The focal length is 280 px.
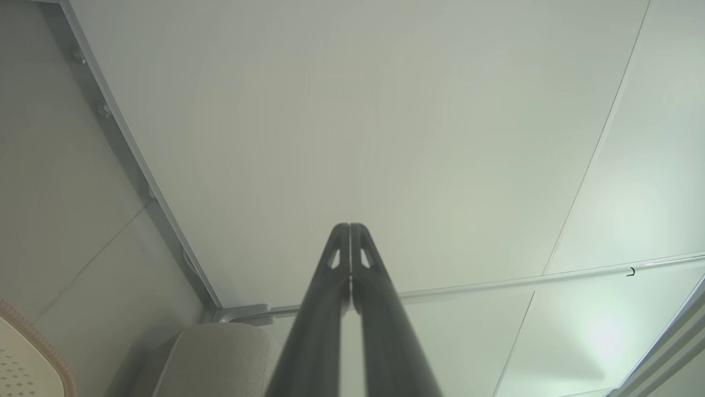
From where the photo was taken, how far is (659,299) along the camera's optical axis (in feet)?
3.14

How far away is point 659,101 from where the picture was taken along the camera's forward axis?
0.57 metres

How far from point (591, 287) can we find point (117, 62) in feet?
4.63

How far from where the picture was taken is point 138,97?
0.55 meters

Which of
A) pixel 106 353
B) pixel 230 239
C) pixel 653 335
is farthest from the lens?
pixel 653 335

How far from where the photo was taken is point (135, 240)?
668 mm

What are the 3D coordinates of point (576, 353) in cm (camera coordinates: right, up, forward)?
(93.6, -65.2, 113.5)

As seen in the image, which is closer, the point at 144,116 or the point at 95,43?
the point at 95,43

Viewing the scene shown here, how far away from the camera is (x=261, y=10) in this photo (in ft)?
1.55

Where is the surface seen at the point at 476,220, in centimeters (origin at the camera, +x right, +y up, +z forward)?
(34.0, -6.1, 76.3)

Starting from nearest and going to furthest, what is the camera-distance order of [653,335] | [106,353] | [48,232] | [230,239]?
[48,232] → [106,353] → [230,239] → [653,335]

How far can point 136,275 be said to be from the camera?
2.171ft

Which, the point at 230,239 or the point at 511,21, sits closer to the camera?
the point at 511,21

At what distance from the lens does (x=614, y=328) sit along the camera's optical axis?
104.3 cm

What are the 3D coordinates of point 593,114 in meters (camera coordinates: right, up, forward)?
(0.529, 0.184, 0.587)

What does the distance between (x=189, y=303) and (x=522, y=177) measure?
1032 mm

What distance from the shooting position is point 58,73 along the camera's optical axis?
0.49 m

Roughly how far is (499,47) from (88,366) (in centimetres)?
100.0

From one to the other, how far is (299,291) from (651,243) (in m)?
1.12

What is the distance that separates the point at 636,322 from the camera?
3.387 ft

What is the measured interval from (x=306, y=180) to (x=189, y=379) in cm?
47.0

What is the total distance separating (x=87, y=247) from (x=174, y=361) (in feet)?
0.95
